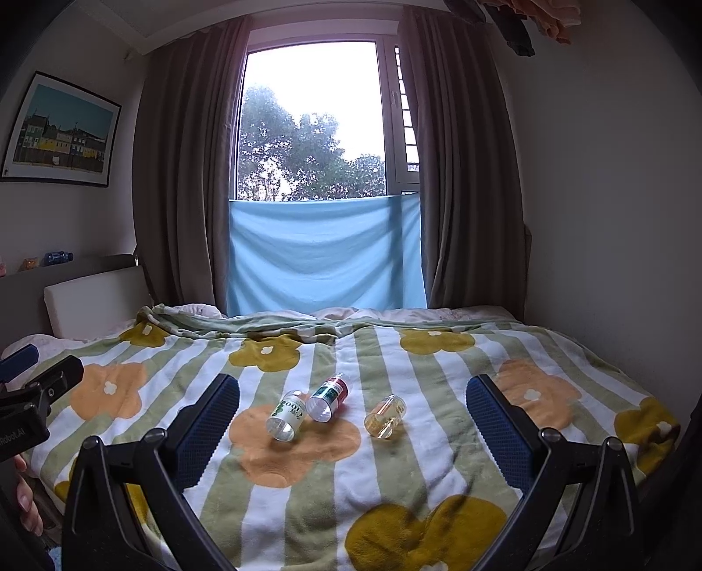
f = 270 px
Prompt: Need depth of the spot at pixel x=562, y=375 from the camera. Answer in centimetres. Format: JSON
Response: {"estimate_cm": 53.8}

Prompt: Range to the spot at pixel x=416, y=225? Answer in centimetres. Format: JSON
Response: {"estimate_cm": 137.4}

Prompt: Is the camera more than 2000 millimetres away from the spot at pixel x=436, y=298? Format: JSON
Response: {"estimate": false}

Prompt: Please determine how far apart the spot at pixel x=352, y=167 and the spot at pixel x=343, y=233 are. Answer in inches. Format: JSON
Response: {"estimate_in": 14.9}

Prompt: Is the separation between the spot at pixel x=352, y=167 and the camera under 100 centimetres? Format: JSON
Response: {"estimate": false}

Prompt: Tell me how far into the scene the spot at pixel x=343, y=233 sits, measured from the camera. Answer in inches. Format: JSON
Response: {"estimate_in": 54.3}

